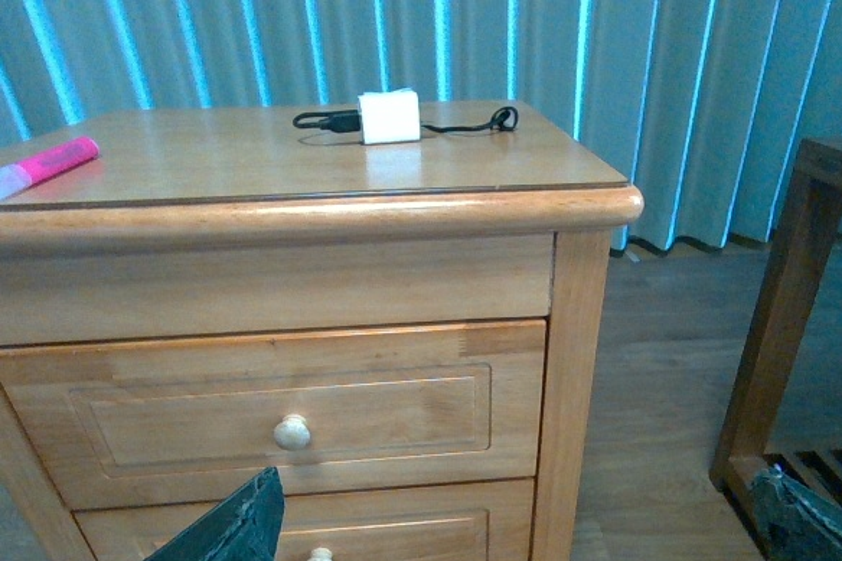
Along the approach direction, how far must the gripper still advance to reach the drawer at 281,416?
A: 13.2 cm
B: 26.3 cm
-> B: 26.3 cm
what's the forward distance to the pink marker at 46,165 from the fingertips along the tool axis
A: 31.5 cm
B: 16.9 cm
-> A: 31.5 cm
Checking alignment with the pink marker at 46,165: does the arm go left or right?
A: left
B: right
-> A: left
left or right to line up w/ the drawer at 281,416?
A: right
B: left
-> B: left
